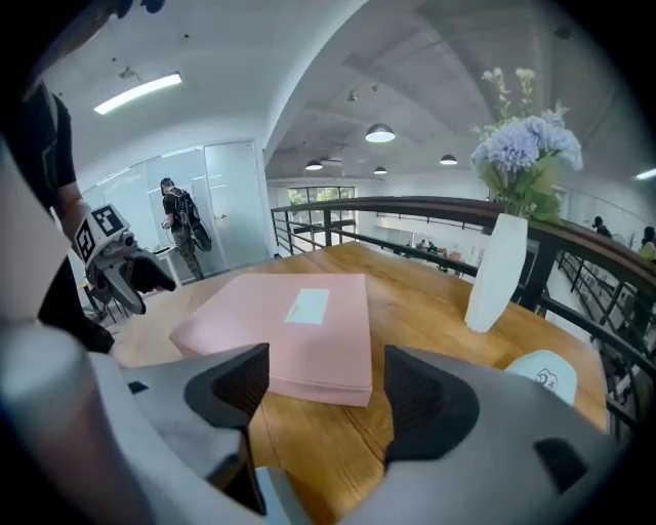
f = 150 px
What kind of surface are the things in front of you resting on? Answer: They are resting on a wooden tabletop with a visible grain.
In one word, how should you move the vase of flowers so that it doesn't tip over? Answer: Gently
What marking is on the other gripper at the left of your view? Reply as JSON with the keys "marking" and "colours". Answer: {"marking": "square fiducial-style tags", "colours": ["black", "white"]}
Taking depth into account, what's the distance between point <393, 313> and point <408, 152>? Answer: 7.24 metres
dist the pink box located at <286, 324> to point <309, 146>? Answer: 6.23 metres
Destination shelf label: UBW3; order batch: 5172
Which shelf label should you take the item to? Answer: Shelf UBW3
